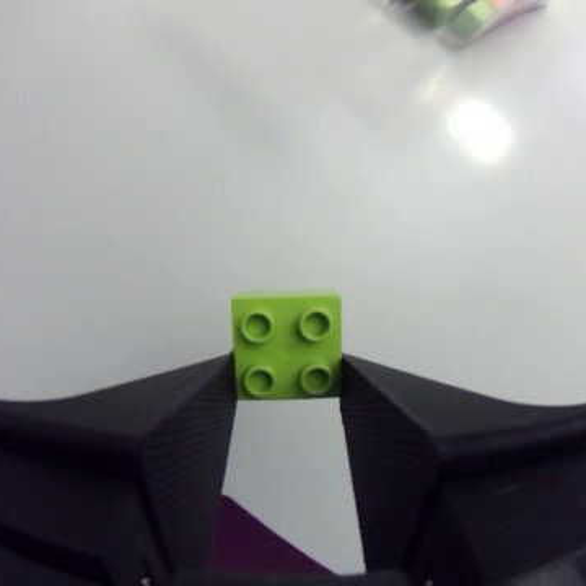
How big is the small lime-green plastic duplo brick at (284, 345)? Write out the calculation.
Actual size: about 3.1 cm
Edge pixels: (233, 345), (341, 345)
Apparent size = 341 - 233 = 108 px
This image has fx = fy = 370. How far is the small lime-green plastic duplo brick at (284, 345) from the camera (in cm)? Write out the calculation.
Distance = focal length * actual size / apparent size = 370 * 3.1 / 108 = 10.6 cm
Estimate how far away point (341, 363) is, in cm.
10.3
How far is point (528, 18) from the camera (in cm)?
27.5
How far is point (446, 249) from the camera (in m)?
0.239
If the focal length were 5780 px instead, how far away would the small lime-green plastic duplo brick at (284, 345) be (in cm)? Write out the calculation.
Distance = focal length * actual size / apparent size = 5780 * 3.1 / 108 = 165.9 cm
